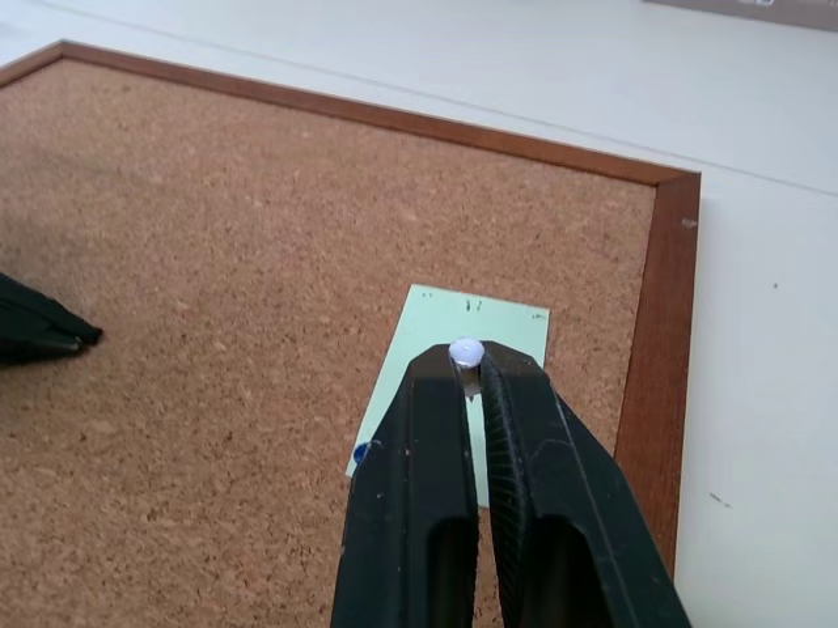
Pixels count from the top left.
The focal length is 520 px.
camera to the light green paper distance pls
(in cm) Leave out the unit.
18.0

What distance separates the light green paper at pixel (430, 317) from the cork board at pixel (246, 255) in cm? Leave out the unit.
7.7

